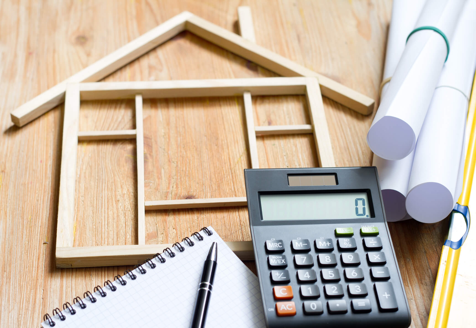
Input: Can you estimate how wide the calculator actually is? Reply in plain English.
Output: Looks like 4.3 inches.
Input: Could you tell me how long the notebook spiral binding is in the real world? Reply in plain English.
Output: Estimated 5.6 inches.
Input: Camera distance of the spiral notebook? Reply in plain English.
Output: About 17.9 inches.
